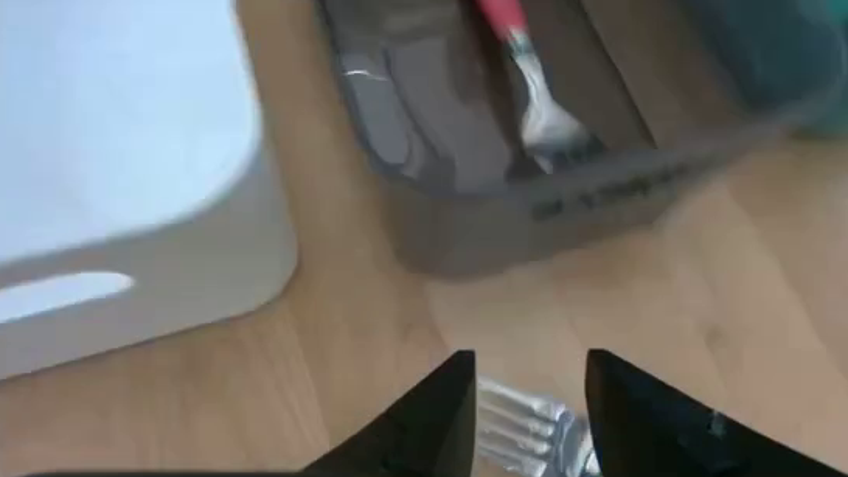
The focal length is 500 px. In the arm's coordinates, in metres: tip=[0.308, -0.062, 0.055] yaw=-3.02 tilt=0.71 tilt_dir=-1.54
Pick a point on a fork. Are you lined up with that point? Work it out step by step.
Fork: pixel (535, 437)
Where the gripper would land if lowered straight down: (495, 403)
Error right in the image ≈ 0.014 m
Error up in the image ≈ -0.011 m
Image right, in the arm's axes = (cos(yaw), sin(yaw)) = (cos(-3.02), sin(-3.02)) = (-0.993, -0.121)
Image up, in the arm's axes = (-sin(yaw), cos(yaw)) = (0.121, -0.993)
Move = error right * image right + error up * image up = 0.014 * (-0.993, -0.121) + (-0.011) * (0.121, -0.993) = (-0.015, 0.009) m
Target = tip + move = (0.308, -0.062) + (-0.015, 0.009) = (0.293, -0.053) m
Distance to move = sqrt((-0.015)^2 + 0.009^2) = 0.017 m
Lined up (within 0.02 m)? 0.017 < 0.02, so yes
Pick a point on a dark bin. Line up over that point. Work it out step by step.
Dark bin: pixel (783, 78)
Where the gripper would land if lowered straight down: (495, 403)
Error right in the image ≈ 0.119 m
Error up in the image ≈ 0.133 m
Image right, in the arm's axes = (cos(yaw), sin(yaw)) = (cos(-3.02), sin(-3.02)) = (-0.993, -0.121)
Image up, in the arm's axes = (-sin(yaw), cos(yaw)) = (0.121, -0.993)
Move = error right * image right + error up * image up = 0.119 * (-0.993, -0.121) + 0.133 * (0.121, -0.993) = (-0.102, -0.146) m
Target = tip + move = (0.308, -0.062) + (-0.102, -0.146) = (0.206, -0.208) m
Distance to move = sqrt((-0.102)^2 + (-0.146)^2) = 0.178 m
Lined up to begin with (within 0.02 m)? 0.178 >= 0.02, so no
